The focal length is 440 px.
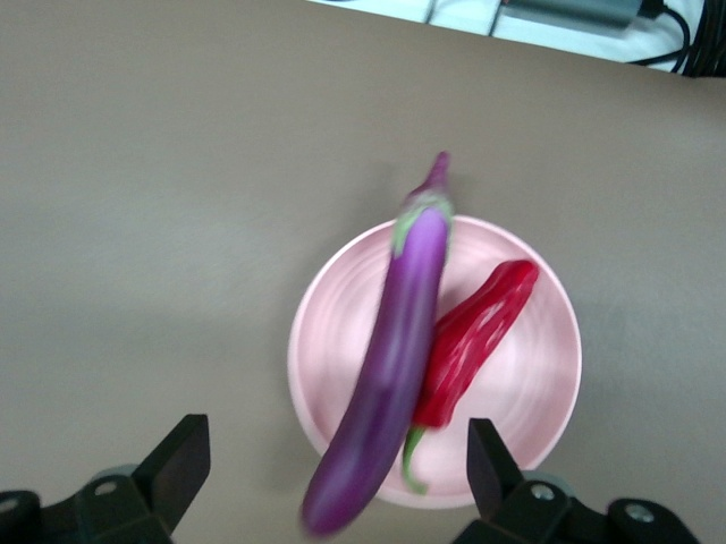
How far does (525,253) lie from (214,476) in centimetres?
27.8

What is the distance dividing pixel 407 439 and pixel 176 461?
205mm

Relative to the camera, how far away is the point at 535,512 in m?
0.097

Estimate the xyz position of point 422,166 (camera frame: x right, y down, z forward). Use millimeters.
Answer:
(42, -83, 329)

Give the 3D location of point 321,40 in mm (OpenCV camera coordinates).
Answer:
(-34, -179, 330)

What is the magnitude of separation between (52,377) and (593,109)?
1.491 feet

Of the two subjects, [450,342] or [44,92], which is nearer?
[450,342]

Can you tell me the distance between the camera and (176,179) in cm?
32.8

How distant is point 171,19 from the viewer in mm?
331

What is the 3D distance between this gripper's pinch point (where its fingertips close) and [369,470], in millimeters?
113

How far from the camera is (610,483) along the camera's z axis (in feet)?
1.071

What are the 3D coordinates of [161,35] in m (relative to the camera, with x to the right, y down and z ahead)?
(-0.155, -0.183, 0.330)

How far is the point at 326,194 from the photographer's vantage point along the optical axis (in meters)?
0.328

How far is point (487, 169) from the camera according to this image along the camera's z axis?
1.080 ft

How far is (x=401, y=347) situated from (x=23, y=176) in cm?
30.9

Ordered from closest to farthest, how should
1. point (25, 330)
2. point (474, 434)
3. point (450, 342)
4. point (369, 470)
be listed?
point (474, 434), point (369, 470), point (450, 342), point (25, 330)

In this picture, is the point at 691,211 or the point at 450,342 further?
the point at 691,211

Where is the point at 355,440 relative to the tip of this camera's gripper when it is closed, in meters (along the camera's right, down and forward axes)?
(0.004, 0.038, 0.104)

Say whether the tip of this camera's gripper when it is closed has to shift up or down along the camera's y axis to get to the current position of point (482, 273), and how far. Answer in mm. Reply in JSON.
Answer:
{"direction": "up", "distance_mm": 65}

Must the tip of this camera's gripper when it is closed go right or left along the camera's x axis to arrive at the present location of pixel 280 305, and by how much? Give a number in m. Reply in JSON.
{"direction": "left", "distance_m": 0.053}

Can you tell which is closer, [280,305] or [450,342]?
[450,342]

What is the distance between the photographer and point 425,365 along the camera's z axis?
0.906ft

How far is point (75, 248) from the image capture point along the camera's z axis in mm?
327

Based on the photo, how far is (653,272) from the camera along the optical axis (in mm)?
329

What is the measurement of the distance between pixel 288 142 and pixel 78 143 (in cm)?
15.9

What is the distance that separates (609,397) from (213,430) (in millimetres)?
297

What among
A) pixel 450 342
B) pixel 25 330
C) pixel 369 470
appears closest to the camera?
pixel 369 470
